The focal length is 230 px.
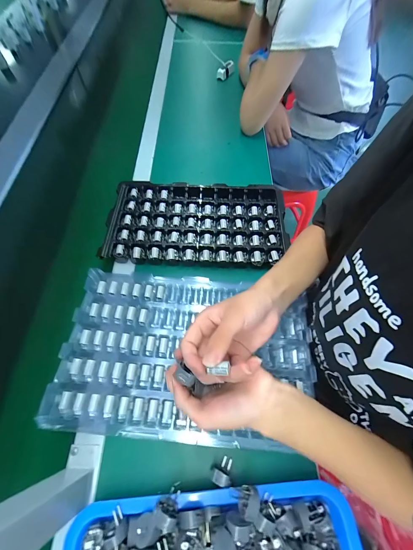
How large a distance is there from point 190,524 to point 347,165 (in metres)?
0.931

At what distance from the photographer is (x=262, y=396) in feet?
0.810

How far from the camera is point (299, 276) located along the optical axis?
13.00 inches

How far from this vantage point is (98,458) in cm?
32.2

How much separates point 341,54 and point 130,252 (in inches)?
24.01

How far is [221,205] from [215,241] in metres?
0.087

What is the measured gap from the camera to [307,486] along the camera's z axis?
289 mm

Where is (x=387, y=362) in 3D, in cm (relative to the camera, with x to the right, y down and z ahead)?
(16.1, 7.8, 20.9)

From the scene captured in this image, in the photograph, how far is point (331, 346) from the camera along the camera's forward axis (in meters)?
0.302

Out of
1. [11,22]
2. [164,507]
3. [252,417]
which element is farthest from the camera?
[11,22]

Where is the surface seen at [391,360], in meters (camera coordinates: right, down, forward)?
(0.161, 0.074, 0.204)

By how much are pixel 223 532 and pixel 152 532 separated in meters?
0.077

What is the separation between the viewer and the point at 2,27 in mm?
1027

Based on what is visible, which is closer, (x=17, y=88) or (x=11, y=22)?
(x=17, y=88)

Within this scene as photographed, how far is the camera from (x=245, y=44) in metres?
0.679

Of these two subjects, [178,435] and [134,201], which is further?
[134,201]

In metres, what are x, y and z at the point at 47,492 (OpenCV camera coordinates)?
(-0.164, 0.224, 0.243)

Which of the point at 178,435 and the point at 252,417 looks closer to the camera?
the point at 252,417

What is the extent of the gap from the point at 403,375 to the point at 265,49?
2.576 feet

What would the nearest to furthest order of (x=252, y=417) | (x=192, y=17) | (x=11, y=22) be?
1. (x=252, y=417)
2. (x=192, y=17)
3. (x=11, y=22)

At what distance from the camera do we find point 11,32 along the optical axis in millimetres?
1038

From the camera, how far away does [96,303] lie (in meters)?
0.382

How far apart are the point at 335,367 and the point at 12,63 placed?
164.0 centimetres
